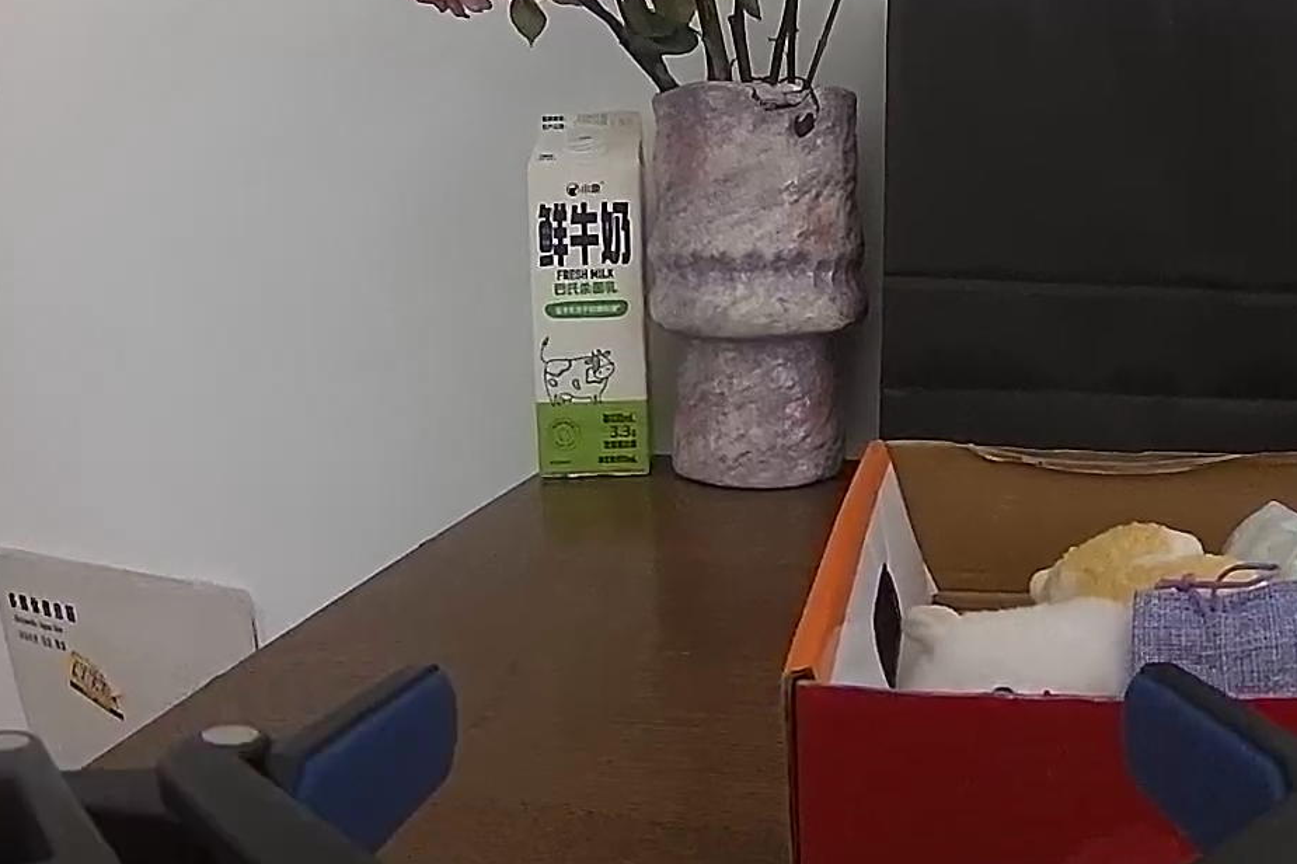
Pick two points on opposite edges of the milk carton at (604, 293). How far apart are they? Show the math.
True size ≈ 7.1 cm
Edges: (533, 295), (644, 292)
Size in pixels = √((644 − 533)² + (295 − 292)²) = 111 px
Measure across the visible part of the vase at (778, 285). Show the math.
True size ≈ 13.0 cm
Edges: (648, 285), (861, 285)
Size in pixels = 861 − 648 = 213 px
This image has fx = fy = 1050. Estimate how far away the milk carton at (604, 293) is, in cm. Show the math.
Depth = focal length × true size ÷ size in pixels = 1050 × 7.1 ÷ 111 = 67.2 cm
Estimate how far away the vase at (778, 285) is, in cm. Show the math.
Depth = focal length × true size ÷ size in pixels = 1050 × 13.0 ÷ 213 = 64.1 cm
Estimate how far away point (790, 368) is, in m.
0.633
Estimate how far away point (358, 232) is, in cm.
78.3
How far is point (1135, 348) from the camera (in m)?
0.581
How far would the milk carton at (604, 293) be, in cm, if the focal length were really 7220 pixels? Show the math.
Depth = focal length × true size ÷ size in pixels = 7220 × 7.1 ÷ 111 = 461.8 cm
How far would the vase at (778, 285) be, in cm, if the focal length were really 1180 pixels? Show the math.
Depth = focal length × true size ÷ size in pixels = 1180 × 13.0 ÷ 213 = 72.0 cm
